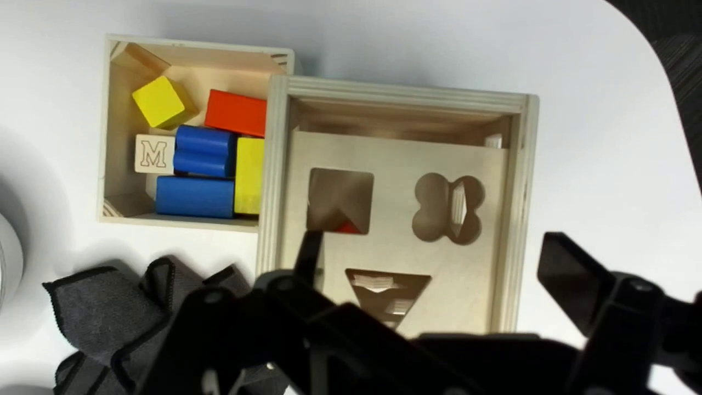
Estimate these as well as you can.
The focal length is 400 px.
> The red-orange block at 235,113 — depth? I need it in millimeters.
Roughly 310 mm from the viewpoint.
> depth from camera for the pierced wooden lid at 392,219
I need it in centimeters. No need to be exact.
19 cm from the camera.
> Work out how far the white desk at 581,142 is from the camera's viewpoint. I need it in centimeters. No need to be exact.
The depth is 35 cm.
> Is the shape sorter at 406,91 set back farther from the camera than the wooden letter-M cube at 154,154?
No
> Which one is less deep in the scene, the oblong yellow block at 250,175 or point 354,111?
I'd say point 354,111.
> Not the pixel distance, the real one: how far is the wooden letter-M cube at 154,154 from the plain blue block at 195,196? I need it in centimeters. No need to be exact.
Estimated: 4 cm.
